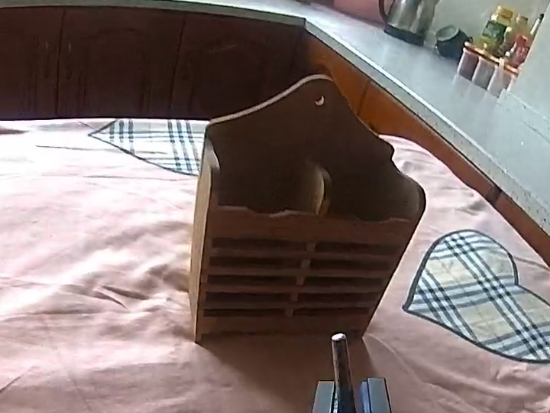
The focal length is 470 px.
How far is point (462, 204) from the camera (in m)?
0.630
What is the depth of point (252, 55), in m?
1.278
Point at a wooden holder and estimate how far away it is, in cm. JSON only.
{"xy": [303, 239], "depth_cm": 30.1}
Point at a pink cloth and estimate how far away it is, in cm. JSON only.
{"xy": [63, 384], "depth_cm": 26.0}
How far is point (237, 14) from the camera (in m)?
1.176
